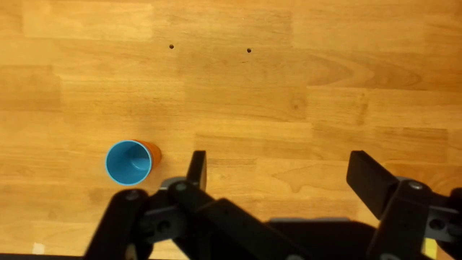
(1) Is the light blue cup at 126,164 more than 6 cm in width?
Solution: yes
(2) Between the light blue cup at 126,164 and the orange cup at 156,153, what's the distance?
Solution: ~7.1 cm
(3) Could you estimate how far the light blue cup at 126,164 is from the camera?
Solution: ~53.5 cm
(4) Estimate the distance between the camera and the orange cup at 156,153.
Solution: ~52.0 cm
